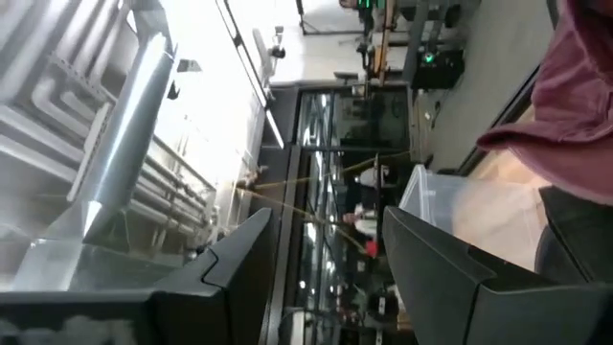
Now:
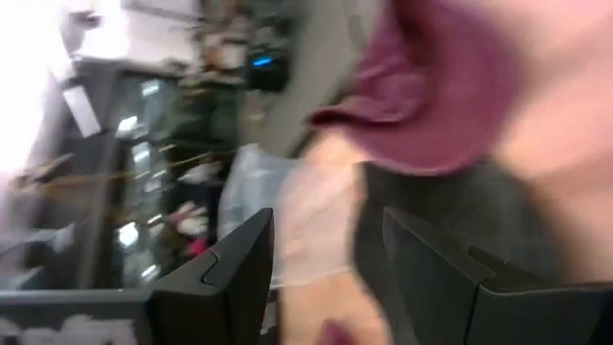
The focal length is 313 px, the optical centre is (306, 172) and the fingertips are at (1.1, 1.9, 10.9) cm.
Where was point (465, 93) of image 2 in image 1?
out of view
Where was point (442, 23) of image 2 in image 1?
out of view
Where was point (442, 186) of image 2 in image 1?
out of view
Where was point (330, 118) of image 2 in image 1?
[508, 138]
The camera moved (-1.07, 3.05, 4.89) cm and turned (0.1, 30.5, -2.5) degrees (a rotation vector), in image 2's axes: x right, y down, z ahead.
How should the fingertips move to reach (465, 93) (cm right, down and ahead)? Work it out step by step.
In image 1: out of view, so can't triangulate
Estimated depth: about 26.6 cm
Right of the camera = (x - centre x) * depth / focal length = (465 - 306) * 26.6 / 313 = 13.5 cm
Down from the camera = (y - centre y) * depth / focal length = (93 - 172) * 26.6 / 313 = -6.7 cm
Offset = (right, down, depth) - fingertips = (13.5, -6.7, 26.6) - (1.1, 1.9, 10.9) = (12.4, -8.6, 15.7) cm
Between the fingers? no
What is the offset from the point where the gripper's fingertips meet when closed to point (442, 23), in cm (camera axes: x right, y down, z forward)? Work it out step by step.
In image 1: out of view, so can't triangulate
Estimated depth: about 28.8 cm
Right of the camera: about 12.7 cm
Down from the camera: about -13.8 cm
Offset = (right, down, depth) - fingertips = (12.7, -13.8, 28.8) - (1.1, 1.9, 10.9) = (11.6, -15.7, 17.9) cm
Between the fingers? no
